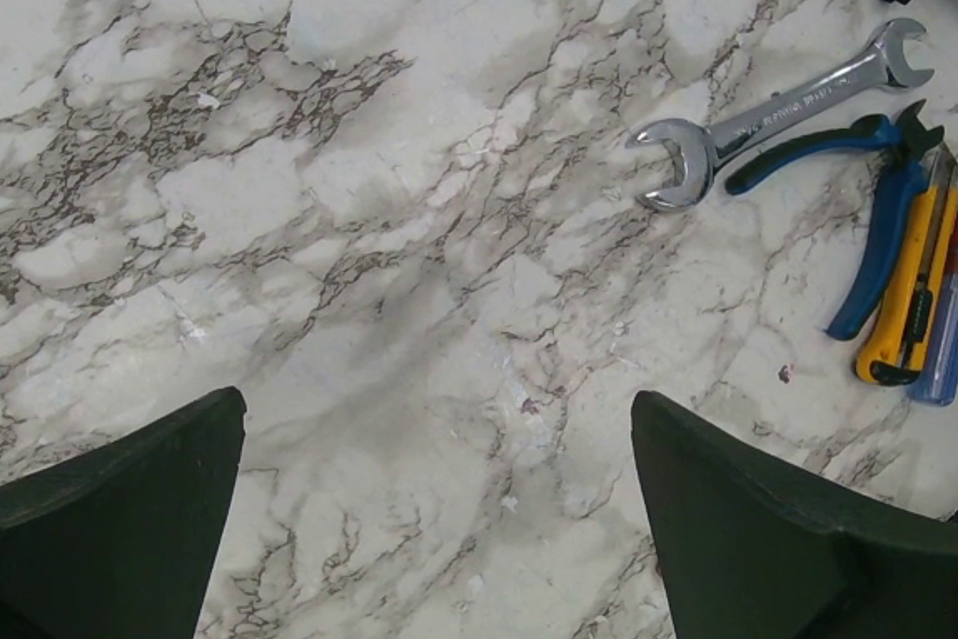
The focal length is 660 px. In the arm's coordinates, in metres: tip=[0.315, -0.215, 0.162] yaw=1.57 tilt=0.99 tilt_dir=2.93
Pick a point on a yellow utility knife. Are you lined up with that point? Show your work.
Yellow utility knife: pixel (892, 352)
Where the gripper would land if lowered straight down: (352, 395)
Offset right in the picture ≈ 0.295 m
Offset up in the picture ≈ 0.020 m
Picture right, in the arm's axes = (cos(yaw), sin(yaw)) = (cos(1.57), sin(1.57)) = (0.001, 1.000)
Picture up, in the arm's axes = (-sin(yaw), cos(yaw)) = (-1.000, 0.001)
Move = offset right × picture right + offset up × picture up = 0.295 × (0.001, 1.000) + 0.020 × (-1.000, 0.001) = (-0.020, 0.295) m
New position = tip + move = (0.315, -0.215) + (-0.020, 0.295) = (0.295, 0.080) m
Distance to move = √((-0.020)² + 0.295²) = 0.296 m
Lined up (within 0.02 m)? 0.296 ≥ 0.02, so no
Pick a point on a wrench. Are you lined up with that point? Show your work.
Wrench: pixel (700, 149)
Where the gripper would land if lowered straight down: (352, 395)
Offset right in the picture ≈ 0.177 m
Offset up in the picture ≈ 0.125 m
Picture right, in the arm's axes = (cos(yaw), sin(yaw)) = (cos(1.57), sin(1.57)) = (0.001, 1.000)
Picture up, in the arm's axes = (-sin(yaw), cos(yaw)) = (-1.000, 0.001)
Move = offset right × picture right + offset up × picture up = 0.177 × (0.001, 1.000) + 0.125 × (-1.000, 0.001) = (-0.125, 0.177) m
New position = tip + move = (0.315, -0.215) + (-0.125, 0.177) = (0.190, -0.038) m
Distance to move = √((-0.125)² + 0.177²) = 0.217 m
Lined up (within 0.02 m)? 0.217 ≥ 0.02, so no
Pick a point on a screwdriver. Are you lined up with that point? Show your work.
Screwdriver: pixel (937, 386)
Where the gripper would land if lowered straight down: (352, 395)
Offset right in the picture ≈ 0.330 m
Offset up in the picture ≈ 0.001 m
Picture right, in the arm's axes = (cos(yaw), sin(yaw)) = (cos(1.57), sin(1.57)) = (0.001, 1.000)
Picture up, in the arm's axes = (-sin(yaw), cos(yaw)) = (-1.000, 0.001)
Move = offset right × picture right + offset up × picture up = 0.330 × (0.001, 1.000) + 0.001 × (-1.000, 0.001) = (-0.001, 0.330) m
New position = tip + move = (0.315, -0.215) + (-0.001, 0.330) = (0.314, 0.115) m
Distance to move = √((-0.001)² + 0.330²) = 0.330 m
Lined up (within 0.02 m)? 0.330 ≥ 0.02, so no
